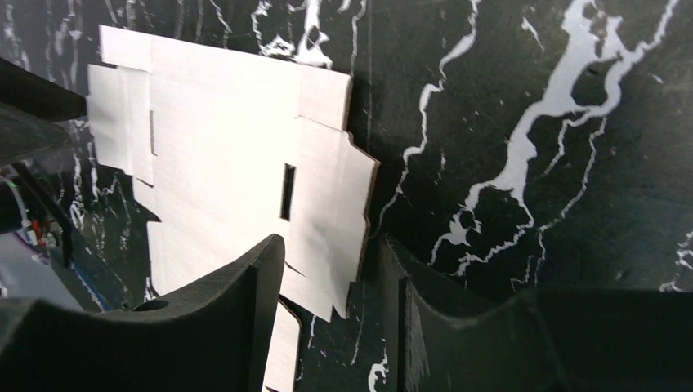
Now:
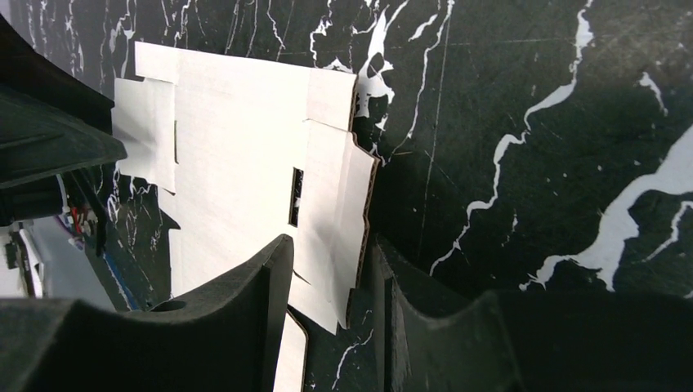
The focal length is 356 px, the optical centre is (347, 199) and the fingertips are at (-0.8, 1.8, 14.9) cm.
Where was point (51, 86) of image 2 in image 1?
[3, 85]
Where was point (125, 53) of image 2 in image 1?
[73, 55]
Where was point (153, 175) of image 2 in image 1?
[130, 165]
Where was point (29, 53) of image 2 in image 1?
out of view
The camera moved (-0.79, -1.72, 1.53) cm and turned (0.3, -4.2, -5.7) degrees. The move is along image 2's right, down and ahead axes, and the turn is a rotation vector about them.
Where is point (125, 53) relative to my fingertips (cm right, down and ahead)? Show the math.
Match in image 1: (73, 55)
Lens distortion: small
Corrected for the turn = (73, 55) rotated by (-0.3, 4.2, 5.7) degrees = (127, 40)
Shift in y = 40 - 53 = -13 px
Pixels from centre = 40 - 199 = -159 px
Depth = (focal length * move down - pixels from centre * move ahead) / shift = (356 * (-1.72) - (-159) * 1.53) / (-13) = (-612.32 - (-243.27)) / (-13) = -369.05 / (-13) = 28.4 cm
Right of the camera: about -18.0 cm
Down from the camera: about -11.8 cm
Offset = (right, down, depth) - fingertips = (-18.0, -11.8, 28.4) - (-0.8, 1.8, 14.9) = (-17.2, -13.6, 13.5) cm
Between the fingers? no
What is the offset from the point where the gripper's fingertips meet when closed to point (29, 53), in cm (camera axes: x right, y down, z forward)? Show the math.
Match in image 1: out of view, so can't triangulate
Depth: about 23.9 cm
Right of the camera: about -21.7 cm
Down from the camera: about -10.0 cm
Offset = (right, down, depth) - fingertips = (-21.7, -10.0, 23.9) - (-0.8, 1.8, 14.9) = (-20.9, -11.8, 9.0) cm
Between the fingers? no
